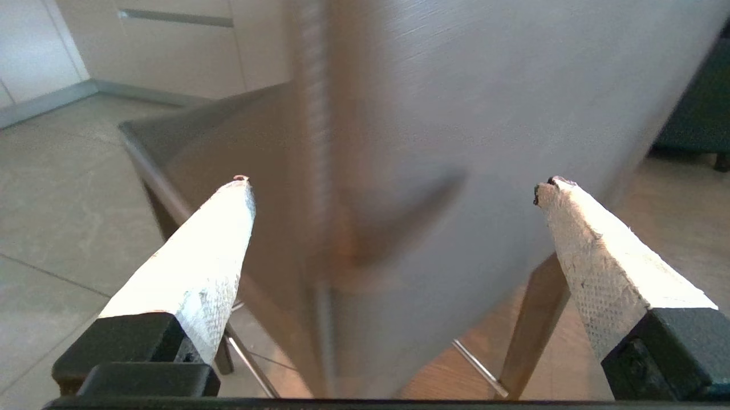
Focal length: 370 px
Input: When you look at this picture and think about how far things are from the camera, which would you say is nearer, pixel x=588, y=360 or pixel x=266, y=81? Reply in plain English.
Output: The nearer one is pixel x=588, y=360.
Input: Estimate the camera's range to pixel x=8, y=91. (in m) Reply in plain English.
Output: Somewhere near 1.57 m.
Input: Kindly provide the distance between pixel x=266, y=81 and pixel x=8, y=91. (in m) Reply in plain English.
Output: My estimate is 1.16 m.
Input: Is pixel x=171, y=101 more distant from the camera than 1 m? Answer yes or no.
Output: yes
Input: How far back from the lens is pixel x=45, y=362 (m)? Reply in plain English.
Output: Estimated at 0.81 m.
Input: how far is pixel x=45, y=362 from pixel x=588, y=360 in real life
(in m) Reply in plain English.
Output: The distance is about 1.23 m.
